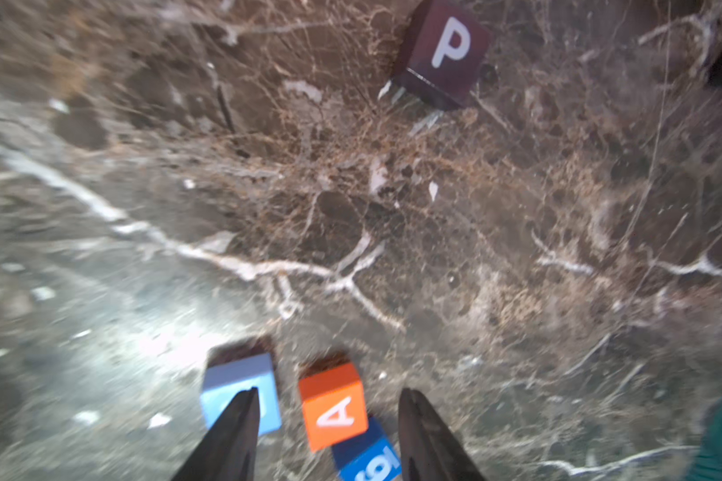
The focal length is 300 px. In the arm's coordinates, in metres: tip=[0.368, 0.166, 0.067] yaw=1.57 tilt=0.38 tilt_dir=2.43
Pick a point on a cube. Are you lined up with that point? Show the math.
Cube: at (367, 461)
Where the gripper would land: (301, 327)
Offset right in the picture: about 0.033 m
Offset up in the picture: about -0.069 m
Picture right, in the arm's axes = (cos(yaw), sin(yaw)) = (cos(1.57), sin(1.57)) = (0.001, 1.000)
Picture up, in the arm's axes = (-sin(yaw), cos(yaw)) = (-1.000, 0.001)
Move = offset right * picture right + offset up * picture up = 0.033 * (0.001, 1.000) + (-0.069) * (-1.000, 0.001) = (0.069, 0.033) m
New position = tip + move = (0.368, 0.166) + (0.069, 0.033) = (0.437, 0.199) m
Distance to move = sqrt(0.069^2 + 0.033^2) = 0.076 m
Lined up (within 0.02 m)? 0.076 >= 0.02, so no
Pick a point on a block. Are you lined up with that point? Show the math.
Block: at (332, 391)
Where the gripper would land: (301, 327)
Offset right in the picture: about 0.012 m
Offset up in the picture: about -0.025 m
Picture right, in the arm's axes = (cos(yaw), sin(yaw)) = (cos(1.57), sin(1.57)) = (0.001, 1.000)
Picture up, in the arm's axes = (-sin(yaw), cos(yaw)) = (-1.000, 0.001)
Move = offset right * picture right + offset up * picture up = 0.012 * (0.001, 1.000) + (-0.025) * (-1.000, 0.001) = (0.025, 0.012) m
New position = tip + move = (0.368, 0.166) + (0.025, 0.012) = (0.393, 0.178) m
Distance to move = sqrt(0.025^2 + 0.012^2) = 0.028 m
Lined up (within 0.02 m)? 0.028 >= 0.02, so no
